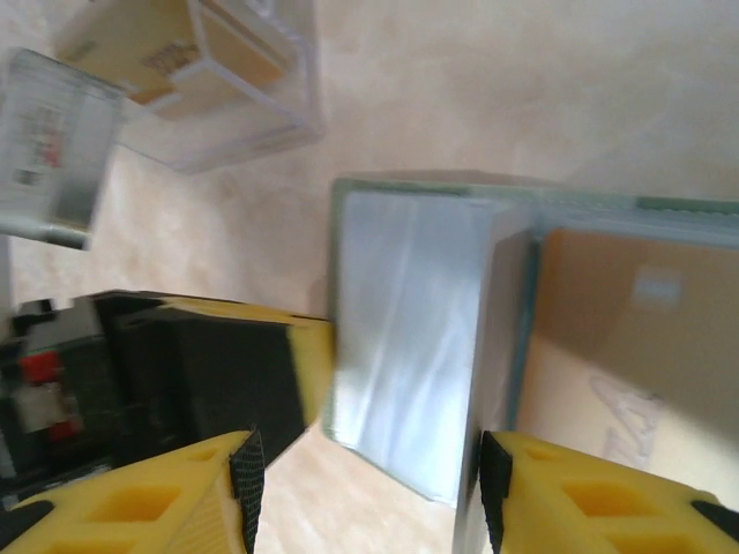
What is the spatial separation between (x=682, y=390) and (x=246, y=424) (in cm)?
11.4

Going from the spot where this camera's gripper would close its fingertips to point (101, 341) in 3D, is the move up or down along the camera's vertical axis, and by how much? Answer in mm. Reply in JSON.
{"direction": "up", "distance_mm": 22}

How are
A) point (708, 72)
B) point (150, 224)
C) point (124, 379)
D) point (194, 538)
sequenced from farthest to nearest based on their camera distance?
point (150, 224) > point (124, 379) > point (708, 72) > point (194, 538)

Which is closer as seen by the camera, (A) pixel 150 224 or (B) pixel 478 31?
(B) pixel 478 31

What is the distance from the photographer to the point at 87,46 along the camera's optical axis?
17.4cm

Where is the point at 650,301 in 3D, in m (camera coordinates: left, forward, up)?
(-0.065, 0.105, -0.005)

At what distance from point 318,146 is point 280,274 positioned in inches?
2.28

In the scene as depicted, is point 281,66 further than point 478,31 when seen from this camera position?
Yes

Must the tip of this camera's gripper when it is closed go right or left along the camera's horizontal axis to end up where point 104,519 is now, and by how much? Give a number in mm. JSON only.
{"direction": "left", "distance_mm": 38}

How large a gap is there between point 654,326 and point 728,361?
0.60 inches

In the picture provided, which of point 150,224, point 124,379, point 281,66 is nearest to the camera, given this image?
point 124,379

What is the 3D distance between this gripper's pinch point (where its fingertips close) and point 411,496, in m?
0.088

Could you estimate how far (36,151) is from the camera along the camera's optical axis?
106mm

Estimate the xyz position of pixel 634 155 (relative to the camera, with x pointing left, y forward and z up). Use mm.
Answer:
(-64, 109, 31)

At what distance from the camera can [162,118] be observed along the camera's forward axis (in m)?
0.242

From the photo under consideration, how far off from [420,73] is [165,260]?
0.187 m

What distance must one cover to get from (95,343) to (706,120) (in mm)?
143

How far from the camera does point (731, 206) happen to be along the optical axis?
9.8cm

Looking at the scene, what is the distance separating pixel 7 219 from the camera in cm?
10.3

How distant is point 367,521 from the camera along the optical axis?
7.25 inches

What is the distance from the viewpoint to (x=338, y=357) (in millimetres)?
169

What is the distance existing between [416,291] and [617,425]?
6.5 cm

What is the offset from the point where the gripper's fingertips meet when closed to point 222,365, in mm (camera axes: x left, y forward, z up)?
(43, 36, 11)

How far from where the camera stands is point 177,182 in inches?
9.57

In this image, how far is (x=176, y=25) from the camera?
6.01 inches

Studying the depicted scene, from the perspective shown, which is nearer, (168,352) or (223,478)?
(223,478)

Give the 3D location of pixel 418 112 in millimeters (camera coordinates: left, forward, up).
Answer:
(-16, 145, 54)
